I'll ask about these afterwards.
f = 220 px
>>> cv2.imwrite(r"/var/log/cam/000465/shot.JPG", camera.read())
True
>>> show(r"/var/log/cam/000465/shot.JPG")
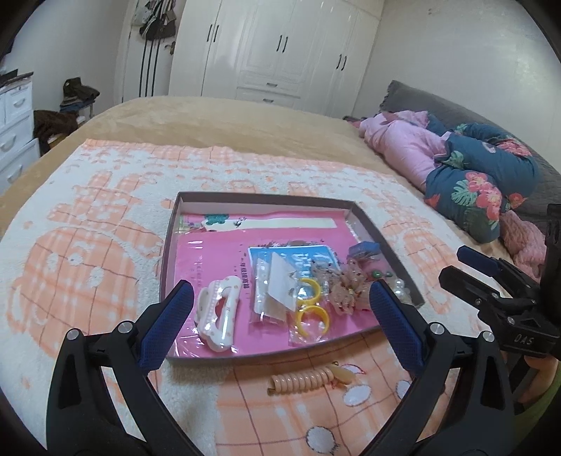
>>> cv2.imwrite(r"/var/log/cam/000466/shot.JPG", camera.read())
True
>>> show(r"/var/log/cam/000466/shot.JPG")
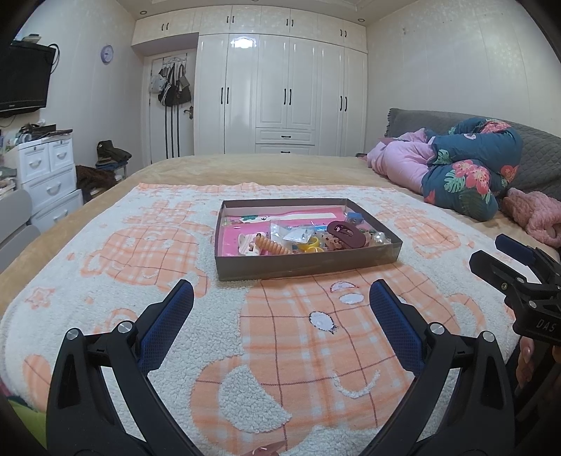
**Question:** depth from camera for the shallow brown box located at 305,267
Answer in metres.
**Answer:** Estimated at 0.296 m.

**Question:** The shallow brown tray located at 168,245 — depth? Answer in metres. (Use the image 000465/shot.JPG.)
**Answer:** The shallow brown tray located at 168,245 sits about 0.214 m away.

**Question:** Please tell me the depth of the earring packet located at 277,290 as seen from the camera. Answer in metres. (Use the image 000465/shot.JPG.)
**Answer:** Approximately 0.204 m.

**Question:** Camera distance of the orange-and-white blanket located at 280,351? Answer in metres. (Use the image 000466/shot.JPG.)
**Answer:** Roughly 0.179 m from the viewpoint.

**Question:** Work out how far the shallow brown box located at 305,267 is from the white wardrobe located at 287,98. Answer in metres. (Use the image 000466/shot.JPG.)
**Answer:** Straight line: 2.715 m.

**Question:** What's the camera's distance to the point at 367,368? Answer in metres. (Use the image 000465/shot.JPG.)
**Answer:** 0.181 m, roughly.

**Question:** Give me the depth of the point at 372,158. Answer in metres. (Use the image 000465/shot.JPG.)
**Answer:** Depth: 0.888 m.

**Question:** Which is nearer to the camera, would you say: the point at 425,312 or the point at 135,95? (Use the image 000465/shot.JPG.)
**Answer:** The point at 425,312.

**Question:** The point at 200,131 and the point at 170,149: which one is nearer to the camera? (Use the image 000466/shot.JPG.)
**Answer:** Going with the point at 200,131.

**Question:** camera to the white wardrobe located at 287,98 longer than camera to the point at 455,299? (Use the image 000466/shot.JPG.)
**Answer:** yes

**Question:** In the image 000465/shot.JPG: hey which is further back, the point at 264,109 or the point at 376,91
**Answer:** It would be the point at 376,91.

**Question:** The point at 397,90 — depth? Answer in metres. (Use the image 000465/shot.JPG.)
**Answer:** Close to 1.602 m.

